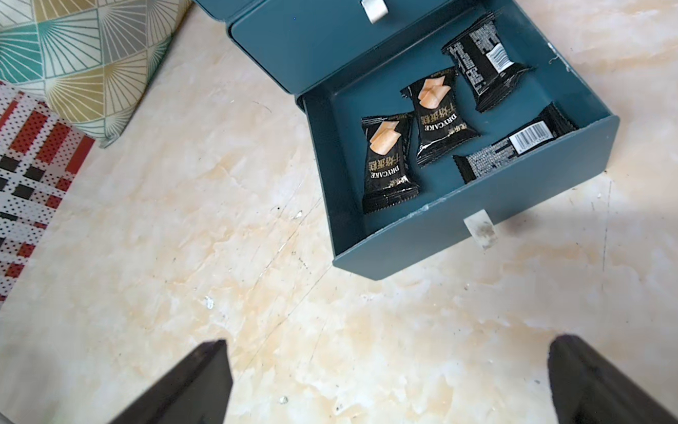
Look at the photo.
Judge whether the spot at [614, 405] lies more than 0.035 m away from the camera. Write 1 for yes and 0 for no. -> 1
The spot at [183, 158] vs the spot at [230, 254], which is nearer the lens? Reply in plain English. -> Weighing the spot at [183, 158] against the spot at [230, 254] for camera distance, the nearer is the spot at [230, 254].
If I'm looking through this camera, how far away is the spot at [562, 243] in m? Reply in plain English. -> The range from the camera to the spot at [562, 243] is 0.218 m.
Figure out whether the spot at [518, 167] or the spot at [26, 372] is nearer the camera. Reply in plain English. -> In the comparison between the spot at [26, 372] and the spot at [518, 167], the closer to the camera is the spot at [518, 167].
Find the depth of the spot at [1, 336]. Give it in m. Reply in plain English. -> From where the picture was taken, the spot at [1, 336] is about 0.556 m away.
